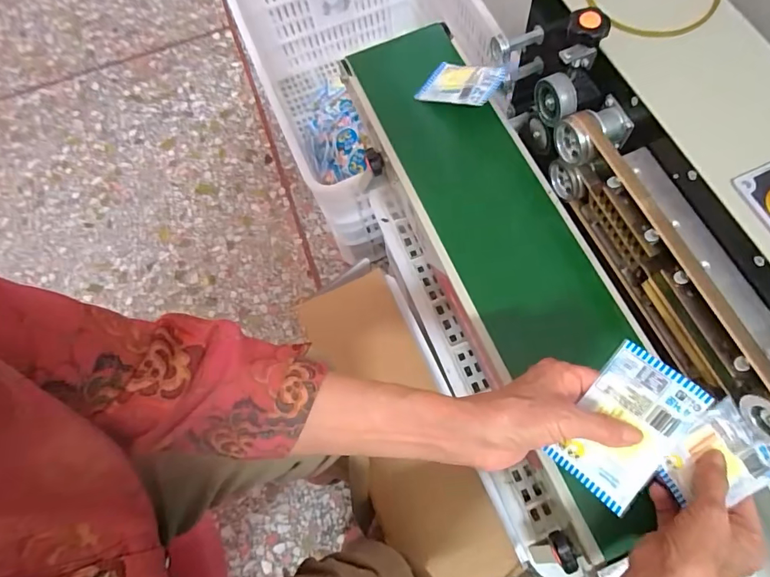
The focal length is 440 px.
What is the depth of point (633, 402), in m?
0.314
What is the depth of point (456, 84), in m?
0.525
